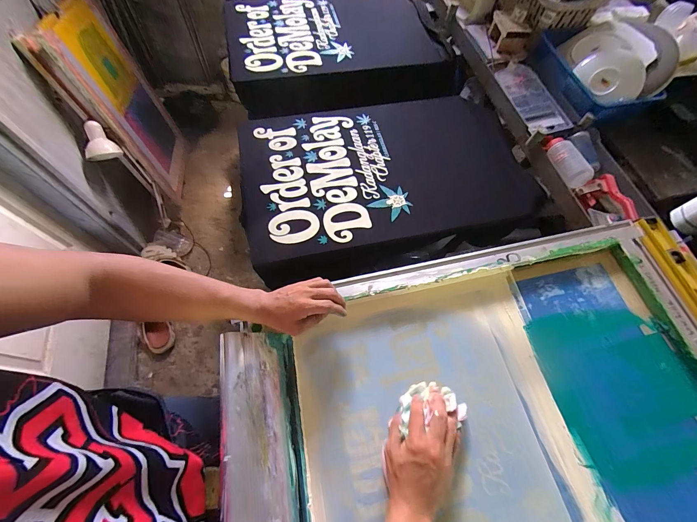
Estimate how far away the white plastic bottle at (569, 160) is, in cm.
73.9
